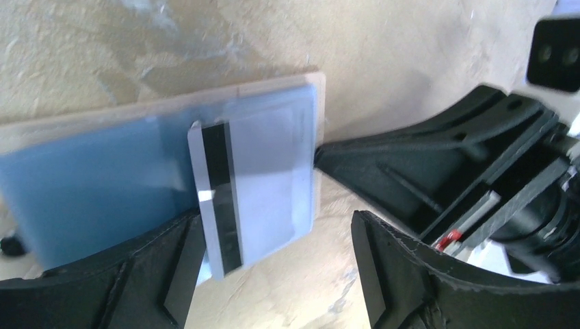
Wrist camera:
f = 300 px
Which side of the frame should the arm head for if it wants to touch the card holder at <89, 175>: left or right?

left

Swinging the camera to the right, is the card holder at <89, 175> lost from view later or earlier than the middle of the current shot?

earlier

